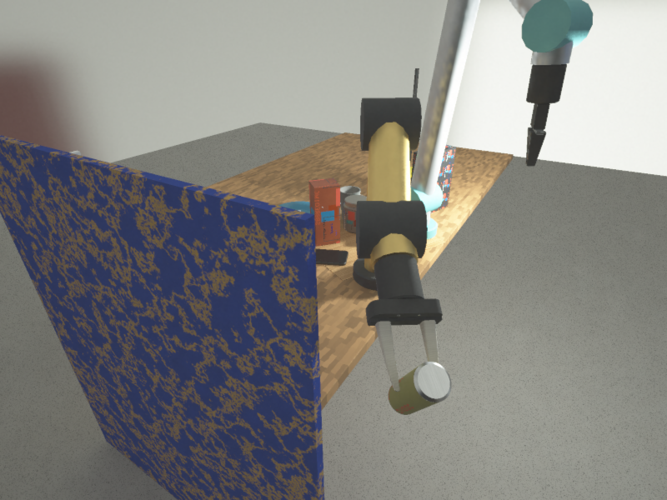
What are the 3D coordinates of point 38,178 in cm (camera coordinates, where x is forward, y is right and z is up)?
(85.2, -64.2, 15.5)

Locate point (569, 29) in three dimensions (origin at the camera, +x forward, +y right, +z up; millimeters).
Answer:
(737, 446, 416)

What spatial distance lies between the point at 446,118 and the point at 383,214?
0.52m

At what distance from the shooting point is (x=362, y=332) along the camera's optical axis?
0.85 meters

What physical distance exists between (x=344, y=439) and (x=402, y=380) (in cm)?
114.4

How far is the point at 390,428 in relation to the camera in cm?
160.9

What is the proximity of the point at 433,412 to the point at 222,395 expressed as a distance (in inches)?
45.12

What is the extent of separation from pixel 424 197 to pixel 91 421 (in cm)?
164.2

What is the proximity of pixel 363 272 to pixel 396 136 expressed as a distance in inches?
14.44

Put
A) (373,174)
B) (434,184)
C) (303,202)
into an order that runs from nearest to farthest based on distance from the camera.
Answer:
(373,174), (434,184), (303,202)

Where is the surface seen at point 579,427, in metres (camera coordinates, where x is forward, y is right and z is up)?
(1.605, 1.008, -0.731)

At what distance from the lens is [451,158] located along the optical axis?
135.6cm

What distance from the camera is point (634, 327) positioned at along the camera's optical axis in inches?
84.08

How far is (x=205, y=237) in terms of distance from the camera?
614 millimetres

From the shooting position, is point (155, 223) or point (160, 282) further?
point (160, 282)

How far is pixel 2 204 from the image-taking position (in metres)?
1.04

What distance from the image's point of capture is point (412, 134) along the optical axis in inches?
31.23

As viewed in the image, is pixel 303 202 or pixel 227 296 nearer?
pixel 227 296

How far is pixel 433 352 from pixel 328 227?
0.63 meters

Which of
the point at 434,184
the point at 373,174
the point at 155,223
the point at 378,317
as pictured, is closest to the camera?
the point at 378,317

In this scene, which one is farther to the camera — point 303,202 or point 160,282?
point 303,202

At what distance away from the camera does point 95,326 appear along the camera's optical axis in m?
1.06

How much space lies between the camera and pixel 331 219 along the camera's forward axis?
3.817ft
